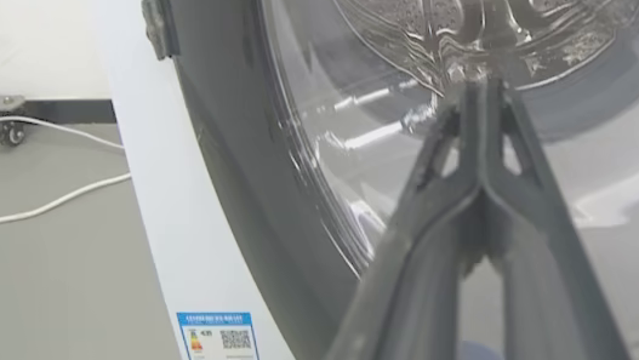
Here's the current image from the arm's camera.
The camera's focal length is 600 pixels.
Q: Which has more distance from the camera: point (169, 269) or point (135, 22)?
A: Point (169, 269)
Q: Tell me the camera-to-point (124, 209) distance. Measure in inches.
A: 40.8 inches
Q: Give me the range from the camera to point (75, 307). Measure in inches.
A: 35.1 inches
